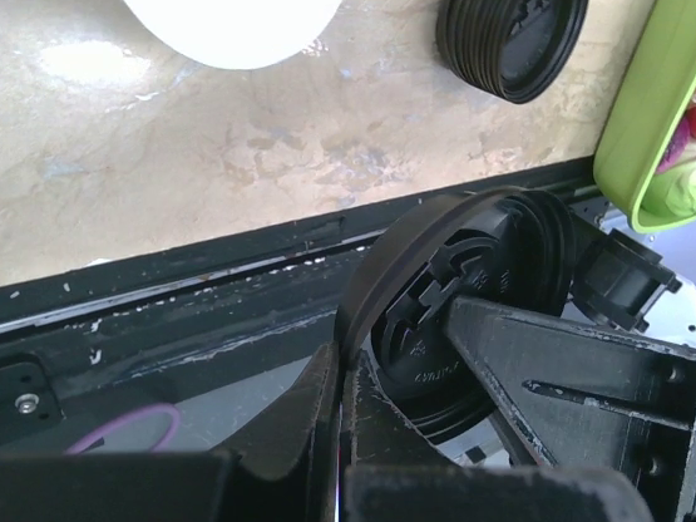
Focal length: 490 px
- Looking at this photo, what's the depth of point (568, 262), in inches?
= 7.2
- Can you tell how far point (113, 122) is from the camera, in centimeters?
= 27.9
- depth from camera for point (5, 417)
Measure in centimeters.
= 34.5
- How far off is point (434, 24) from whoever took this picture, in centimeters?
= 34.4
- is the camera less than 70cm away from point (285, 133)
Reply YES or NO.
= YES
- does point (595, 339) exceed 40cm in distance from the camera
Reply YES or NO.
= NO
